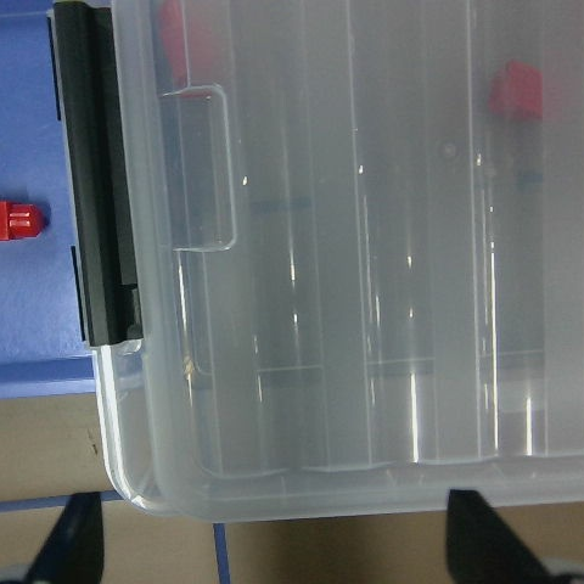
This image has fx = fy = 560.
Operator: Is the claw hovering to the right of the black latch?
Robot: Yes.
Operator: Does the gripper overshoot the black latch with its fingertips when it advances 7.7 inches in its pointing direction?
Robot: Yes.
